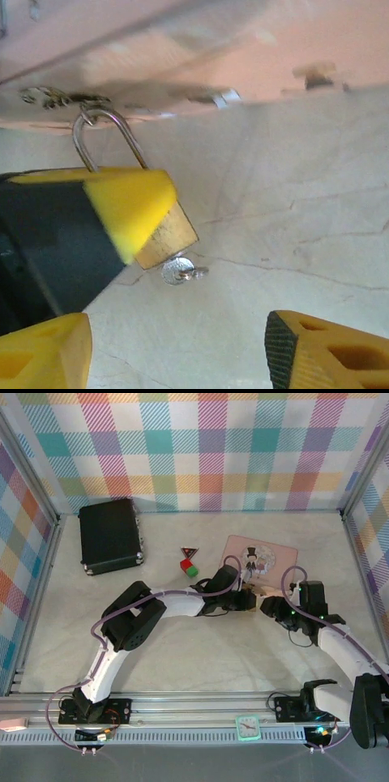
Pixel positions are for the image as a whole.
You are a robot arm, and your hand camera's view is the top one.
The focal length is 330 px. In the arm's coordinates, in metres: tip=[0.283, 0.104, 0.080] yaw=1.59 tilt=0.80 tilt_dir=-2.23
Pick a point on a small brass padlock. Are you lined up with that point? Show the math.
Small brass padlock: pixel (170, 231)
Going straight down, the gripper lands at: (277, 283)
Offset right in the picture ≈ -0.036 m
Offset up in the picture ≈ 0.025 m
Picture right, in the arm's axes = (cos(yaw), sin(yaw)) = (cos(1.59), sin(1.59)) = (-0.019, 1.000)
Picture up, in the arm's axes = (-sin(yaw), cos(yaw)) = (-1.000, -0.019)
Move = offset right · picture right + offset up · picture up = -0.036 · (-0.019, 1.000) + 0.025 · (-1.000, -0.019) = (-0.024, -0.036) m
Target = tip + move = (0.283, 0.104) + (-0.024, -0.036) = (0.259, 0.068) m
Distance to move = √((-0.024)² + (-0.036)²) = 0.043 m
Lined up (within 0.02 m)? 0.043 ≥ 0.02, so no
